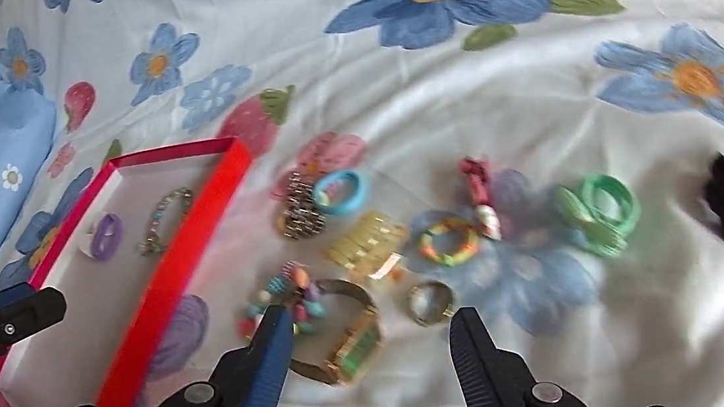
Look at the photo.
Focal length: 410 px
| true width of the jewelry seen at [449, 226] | 3.2 cm |
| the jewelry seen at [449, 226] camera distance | 22.4 cm |
